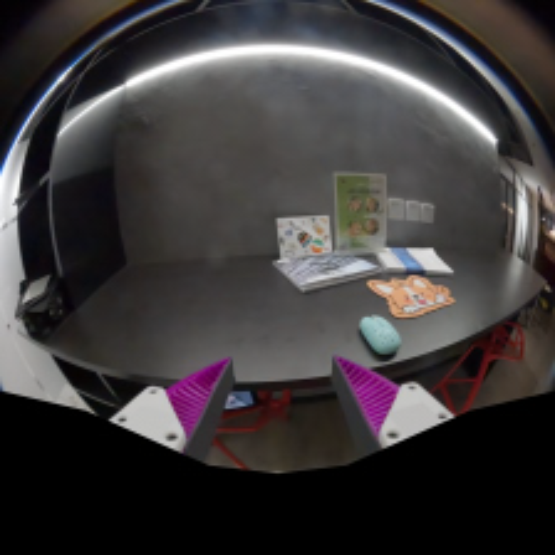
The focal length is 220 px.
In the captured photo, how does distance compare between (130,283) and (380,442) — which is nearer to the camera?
(380,442)

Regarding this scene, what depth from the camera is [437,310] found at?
0.44 metres

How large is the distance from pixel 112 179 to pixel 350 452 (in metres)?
1.88

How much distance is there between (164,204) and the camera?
0.75 m

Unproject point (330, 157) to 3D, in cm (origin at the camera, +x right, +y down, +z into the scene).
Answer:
(20.2, -45.7, 72.1)

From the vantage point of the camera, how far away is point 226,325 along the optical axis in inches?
17.54

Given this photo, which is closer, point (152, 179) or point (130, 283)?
point (130, 283)

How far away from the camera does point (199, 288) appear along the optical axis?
608 millimetres

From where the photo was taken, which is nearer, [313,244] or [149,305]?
[149,305]

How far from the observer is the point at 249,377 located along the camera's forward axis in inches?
12.44

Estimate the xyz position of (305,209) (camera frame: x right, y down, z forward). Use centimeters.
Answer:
(10.8, -26.0, 80.4)

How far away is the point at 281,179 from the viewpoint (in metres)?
0.75

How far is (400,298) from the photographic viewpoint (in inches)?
19.94

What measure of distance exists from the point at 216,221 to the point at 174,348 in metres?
0.56

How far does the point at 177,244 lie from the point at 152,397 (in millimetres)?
844

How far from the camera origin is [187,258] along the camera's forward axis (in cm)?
85.3

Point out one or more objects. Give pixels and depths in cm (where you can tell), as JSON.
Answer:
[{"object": "small teal mouse", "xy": [380, 333], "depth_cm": 35.0}, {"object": "picture card", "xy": [358, 206], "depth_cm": 73.4}, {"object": "dark grey table", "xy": [211, 310], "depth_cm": 49.8}, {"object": "dark chair", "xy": [40, 305]}, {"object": "orange printed sheet", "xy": [410, 296], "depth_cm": 51.2}]

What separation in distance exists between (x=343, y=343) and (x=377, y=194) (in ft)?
1.98
